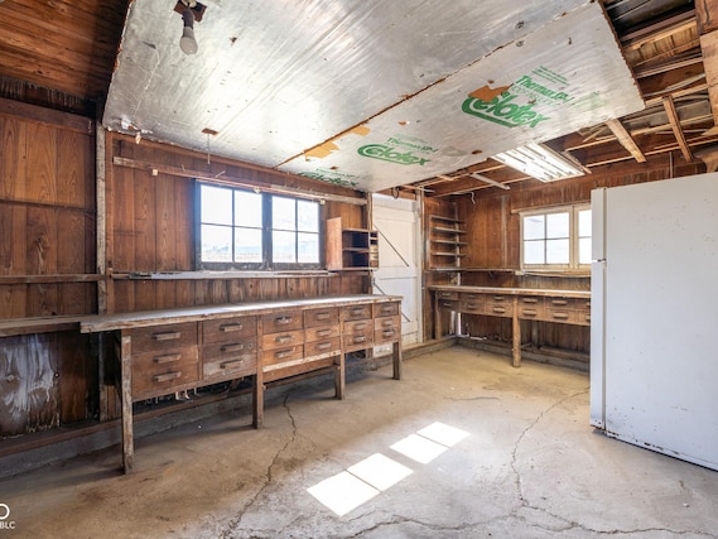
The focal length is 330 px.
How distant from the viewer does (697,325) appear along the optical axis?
81.4 inches

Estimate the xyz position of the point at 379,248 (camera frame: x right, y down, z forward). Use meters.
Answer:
(0.28, -0.29, 4.55)

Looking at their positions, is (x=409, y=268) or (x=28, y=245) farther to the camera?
(x=409, y=268)

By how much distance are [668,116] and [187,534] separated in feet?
13.5

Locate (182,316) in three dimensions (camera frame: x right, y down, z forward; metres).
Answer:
(-1.17, 0.31, 2.21)

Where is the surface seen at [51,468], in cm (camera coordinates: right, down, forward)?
(-193, 125, 210)

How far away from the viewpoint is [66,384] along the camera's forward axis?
2.34m

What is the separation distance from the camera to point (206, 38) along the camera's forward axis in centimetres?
148

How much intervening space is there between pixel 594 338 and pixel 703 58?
72.0 inches

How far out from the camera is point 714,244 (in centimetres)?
201

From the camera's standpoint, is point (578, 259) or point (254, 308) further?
point (578, 259)

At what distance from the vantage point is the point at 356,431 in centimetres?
258

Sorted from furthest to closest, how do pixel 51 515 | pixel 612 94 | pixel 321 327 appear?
1. pixel 321 327
2. pixel 612 94
3. pixel 51 515

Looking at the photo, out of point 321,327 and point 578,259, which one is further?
point 578,259

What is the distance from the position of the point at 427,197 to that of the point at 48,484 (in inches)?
197

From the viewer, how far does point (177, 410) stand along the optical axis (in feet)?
8.72

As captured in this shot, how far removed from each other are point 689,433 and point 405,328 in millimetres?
3096

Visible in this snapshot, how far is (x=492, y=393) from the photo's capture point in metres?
3.31

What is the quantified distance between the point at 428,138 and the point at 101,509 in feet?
10.1

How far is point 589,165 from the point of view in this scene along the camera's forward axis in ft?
13.0

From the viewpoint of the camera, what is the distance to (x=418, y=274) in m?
5.05

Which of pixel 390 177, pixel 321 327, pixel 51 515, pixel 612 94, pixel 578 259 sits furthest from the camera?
pixel 578 259

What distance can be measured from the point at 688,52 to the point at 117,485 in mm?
4021
